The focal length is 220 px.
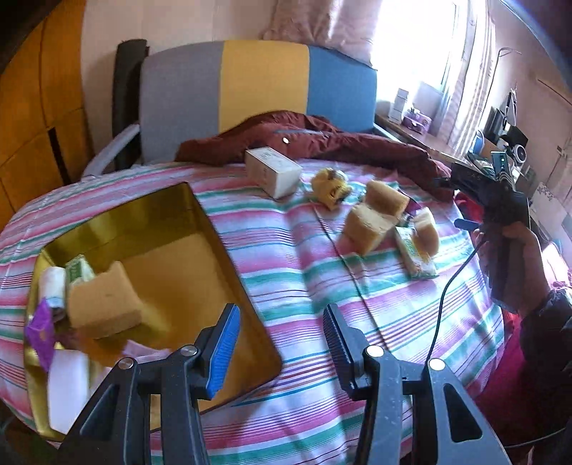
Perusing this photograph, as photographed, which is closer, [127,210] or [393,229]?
[127,210]

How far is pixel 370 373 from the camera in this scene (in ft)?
0.221

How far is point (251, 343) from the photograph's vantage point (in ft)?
0.644

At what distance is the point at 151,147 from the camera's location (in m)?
0.788

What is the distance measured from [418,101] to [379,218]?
1.521 meters

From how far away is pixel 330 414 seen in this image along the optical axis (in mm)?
156

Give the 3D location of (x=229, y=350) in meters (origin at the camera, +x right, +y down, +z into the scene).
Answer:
(-0.024, 0.046, 0.091)

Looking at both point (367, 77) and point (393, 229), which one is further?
point (367, 77)

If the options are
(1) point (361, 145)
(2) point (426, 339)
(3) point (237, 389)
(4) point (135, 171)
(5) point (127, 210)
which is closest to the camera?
(3) point (237, 389)

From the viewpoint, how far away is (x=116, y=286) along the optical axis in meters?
0.163

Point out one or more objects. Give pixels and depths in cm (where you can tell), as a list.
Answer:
- spongy tan block (103,304): 15.0 cm
- green-printed pack (80,270)
- rolled white cloth (53,286)
- bed (304,286): 26.0 cm
- flat white card (68,386)
- purple wrapper (41,331)

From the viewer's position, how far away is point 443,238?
14.27 inches

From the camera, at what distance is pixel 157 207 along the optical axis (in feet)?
0.913

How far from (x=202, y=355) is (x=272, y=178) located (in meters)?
0.302

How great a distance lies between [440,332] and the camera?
8.50 inches

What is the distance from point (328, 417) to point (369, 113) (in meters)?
1.167

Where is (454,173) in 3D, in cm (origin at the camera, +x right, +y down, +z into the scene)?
(22.8, -10.0, 20.9)

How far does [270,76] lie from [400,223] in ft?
2.671
